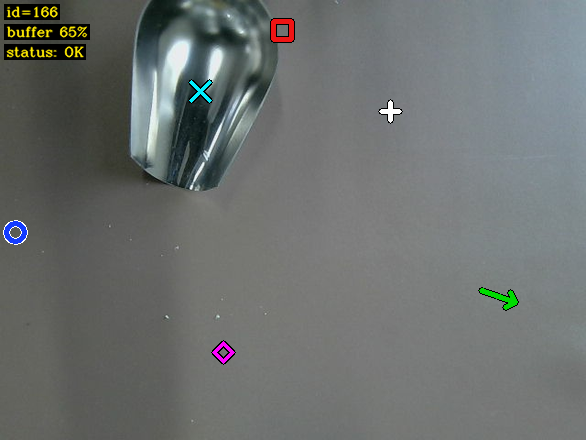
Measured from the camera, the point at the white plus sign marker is 33.7 cm away.
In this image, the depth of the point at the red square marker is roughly 32.7 cm.
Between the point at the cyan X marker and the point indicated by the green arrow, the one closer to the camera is the point at the cyan X marker.
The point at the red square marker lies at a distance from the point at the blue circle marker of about 25.7 cm.
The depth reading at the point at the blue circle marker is 32.3 cm.
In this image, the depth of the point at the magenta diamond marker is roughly 34.0 cm.
